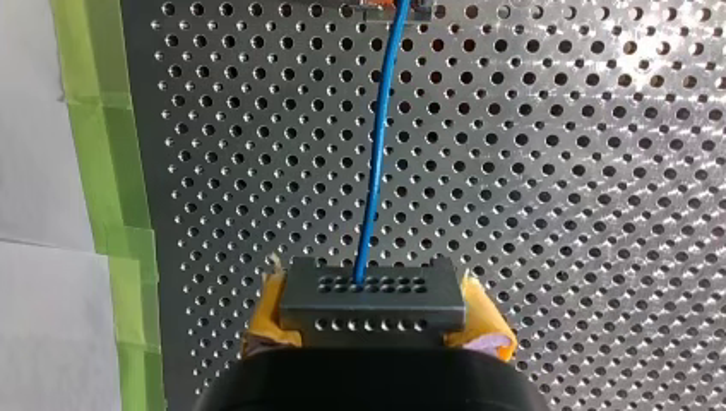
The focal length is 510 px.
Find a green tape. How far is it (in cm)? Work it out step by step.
Location: (129, 249)
Opposite edges: (86, 208), (146, 199)
Apparent span = √((146 − 86)² + (208 − 199)²) = 61 px
True span ≈ 5.0 cm
Depth = focal length × true span ÷ apparent span = 510 × 5.0 ÷ 61 = 41.8 cm
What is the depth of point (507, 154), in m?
0.359
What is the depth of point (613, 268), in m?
0.376
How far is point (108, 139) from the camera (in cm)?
38.2
